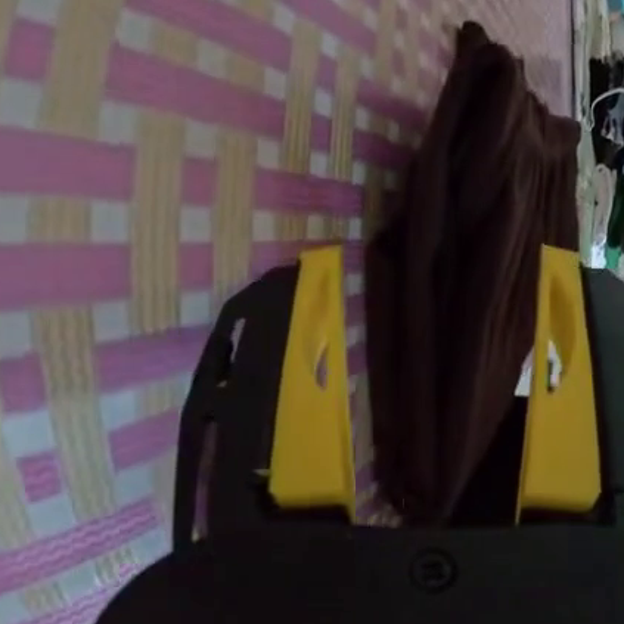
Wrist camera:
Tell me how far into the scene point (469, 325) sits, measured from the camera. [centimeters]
Maybe 19.2 centimeters.

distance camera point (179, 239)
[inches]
Approximately 5.4 inches.

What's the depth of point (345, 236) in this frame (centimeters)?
It's roughly 20.3 centimeters from the lens.

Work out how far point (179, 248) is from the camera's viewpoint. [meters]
The camera is 0.138 meters from point (179, 248).

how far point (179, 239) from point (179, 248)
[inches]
Around 0.1 inches.

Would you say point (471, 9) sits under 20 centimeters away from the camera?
Nope

